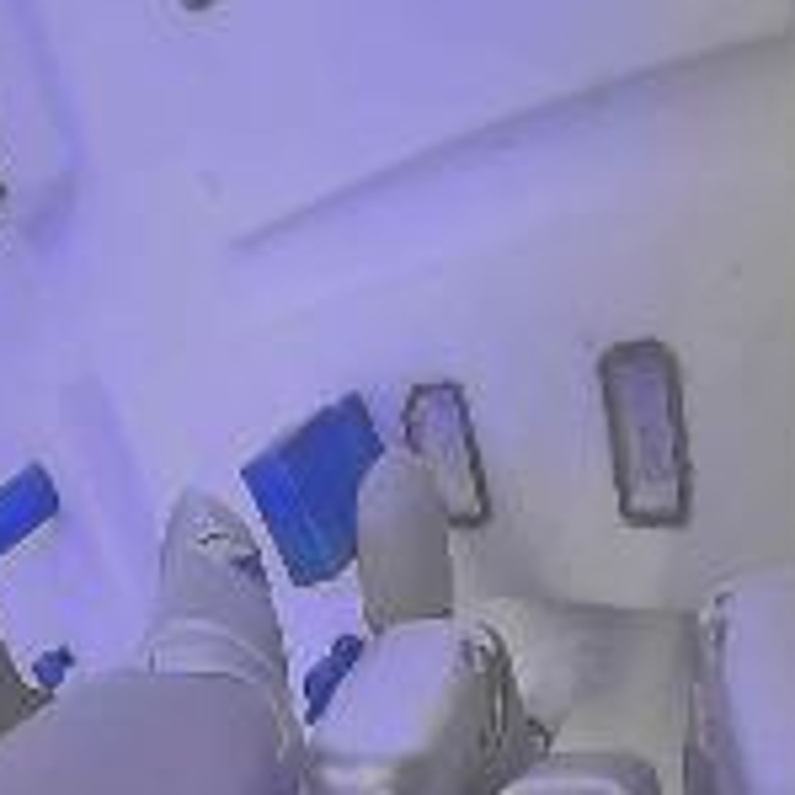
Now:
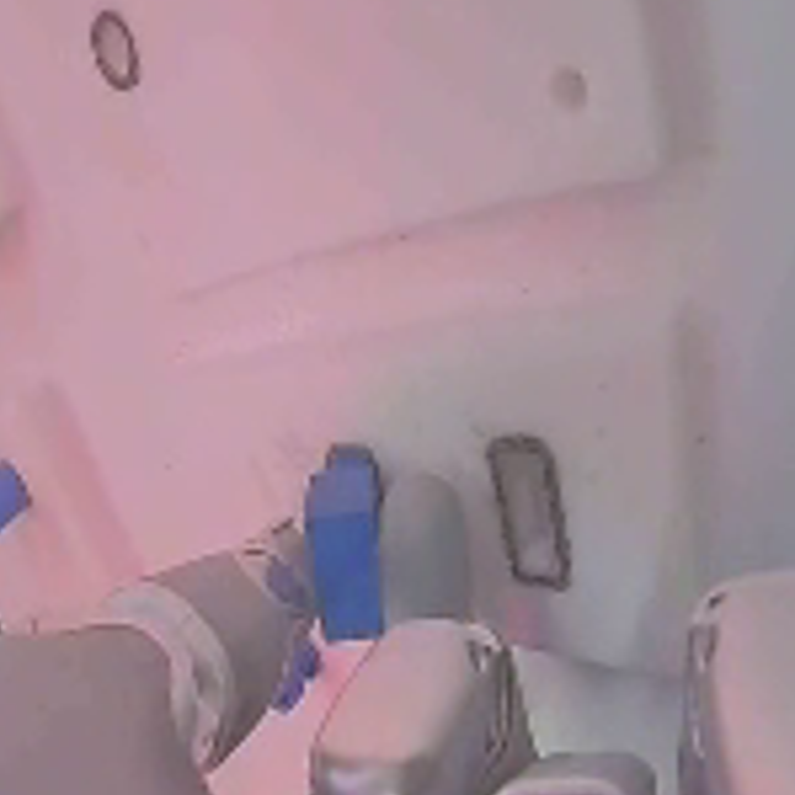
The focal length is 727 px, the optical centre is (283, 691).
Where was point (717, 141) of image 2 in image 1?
out of view
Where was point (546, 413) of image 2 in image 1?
[669, 312]
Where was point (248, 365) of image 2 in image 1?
[319, 312]
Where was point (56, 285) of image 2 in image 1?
[104, 255]
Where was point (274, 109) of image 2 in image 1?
[370, 6]
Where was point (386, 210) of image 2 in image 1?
[492, 100]
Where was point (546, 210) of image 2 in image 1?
[663, 97]
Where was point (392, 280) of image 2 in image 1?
[490, 192]
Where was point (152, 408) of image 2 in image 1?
[203, 383]
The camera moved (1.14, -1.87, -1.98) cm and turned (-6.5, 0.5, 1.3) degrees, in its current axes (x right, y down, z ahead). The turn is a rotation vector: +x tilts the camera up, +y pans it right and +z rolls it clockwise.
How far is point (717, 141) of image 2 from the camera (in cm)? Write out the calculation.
Match in image 1: out of view, so can't triangulate
Depth ~ 6.8 cm
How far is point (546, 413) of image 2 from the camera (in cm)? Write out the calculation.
Match in image 1: (669, 312)
Lens distortion: too large to triangulate
Depth ~ 10.3 cm
